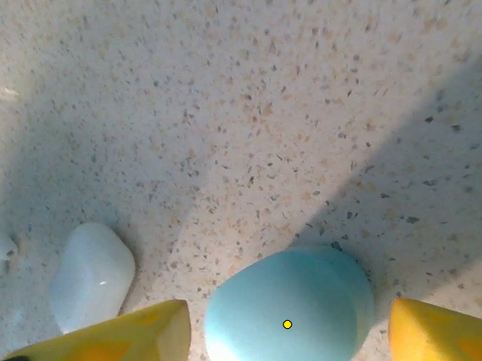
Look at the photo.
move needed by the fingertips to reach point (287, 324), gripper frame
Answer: 0 mm to the left; 13 mm down; 10 mm forward
